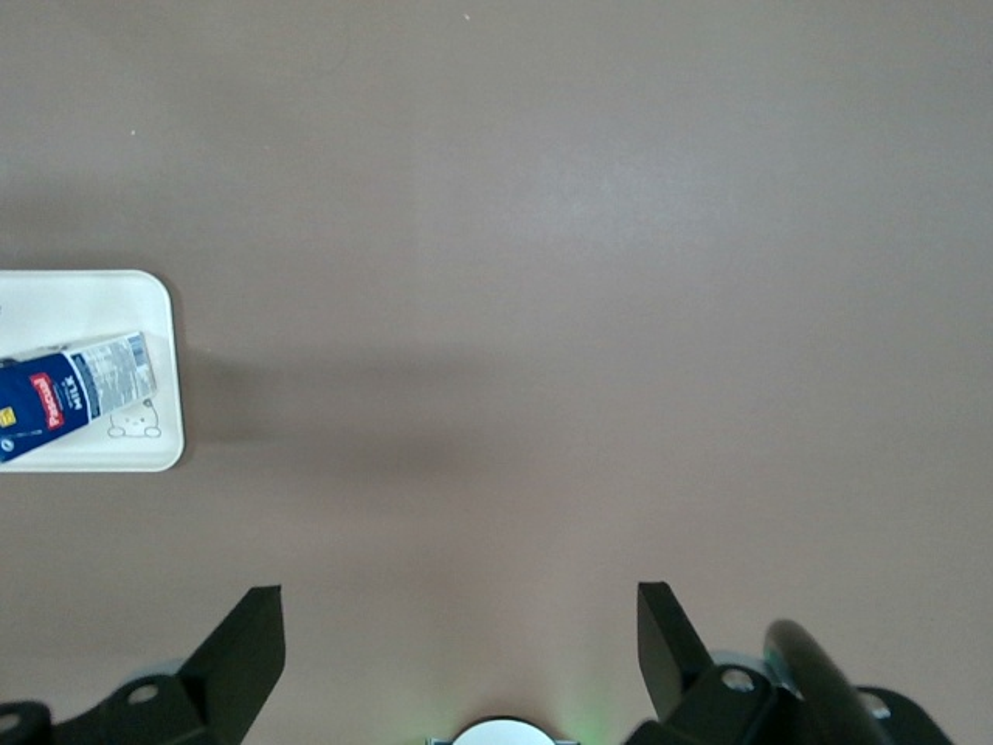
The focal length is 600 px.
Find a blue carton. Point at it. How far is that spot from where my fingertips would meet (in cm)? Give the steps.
Where the fingertips would meet: pixel (460, 593), depth ~ 16.4 cm
Blue carton: pixel (56, 388), depth ~ 50.1 cm
Ahead = object depth - fingertip depth = 50.1 - 16.4 = 33.7 cm
Right of the fingertips ~ -36.3 cm
Down from the fingertips ~ -4.8 cm
Straight-line distance = sqrt(ahead**2 + right**2 + down**2) = sqrt(33.7**2 + (-36.3)**2 + (-4.8)**2) = 49.8 cm
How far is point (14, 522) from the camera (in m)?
0.69
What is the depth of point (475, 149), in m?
0.61
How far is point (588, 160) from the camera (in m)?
0.61
